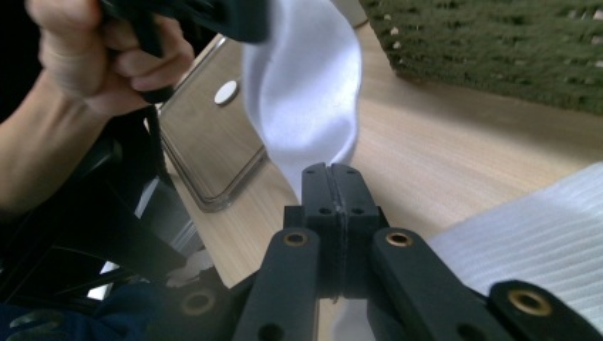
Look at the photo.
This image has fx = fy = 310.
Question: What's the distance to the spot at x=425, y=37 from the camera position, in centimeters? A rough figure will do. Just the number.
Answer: 18

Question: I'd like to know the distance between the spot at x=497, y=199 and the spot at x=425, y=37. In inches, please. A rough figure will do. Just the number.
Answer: 4

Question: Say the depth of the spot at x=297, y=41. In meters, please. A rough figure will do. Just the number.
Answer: 0.14

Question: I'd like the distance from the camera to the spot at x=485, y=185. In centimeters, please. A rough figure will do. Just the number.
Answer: 15

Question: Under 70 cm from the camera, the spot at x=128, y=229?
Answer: yes

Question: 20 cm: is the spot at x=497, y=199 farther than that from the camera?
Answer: no

